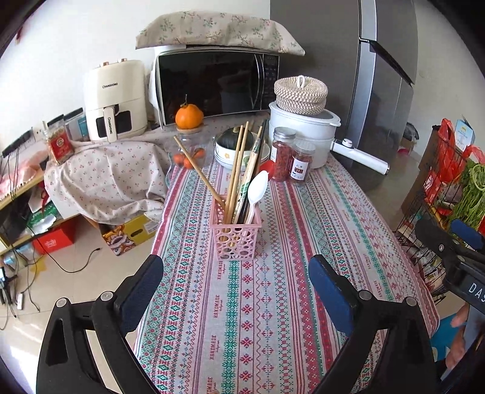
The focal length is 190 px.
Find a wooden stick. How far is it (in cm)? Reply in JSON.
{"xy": [206, 182], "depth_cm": 29.9}
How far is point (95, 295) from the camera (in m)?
0.512
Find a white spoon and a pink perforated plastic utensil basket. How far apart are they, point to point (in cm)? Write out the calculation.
White spoon: pixel (256, 189), depth ≈ 27.9 cm
Pink perforated plastic utensil basket: pixel (235, 241), depth ≈ 29.5 cm
Offset across the image ≈ 8.8 cm
Depth offset = 29.5 - 27.9 = 1.6 cm
Distance = √(offset across the image² + depth offset²) = √(8.8² + 1.6²) = 8.9 cm
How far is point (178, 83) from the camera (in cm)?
46.9
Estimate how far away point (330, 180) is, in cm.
53.8
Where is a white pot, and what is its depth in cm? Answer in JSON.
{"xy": [317, 129], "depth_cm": 45.6}
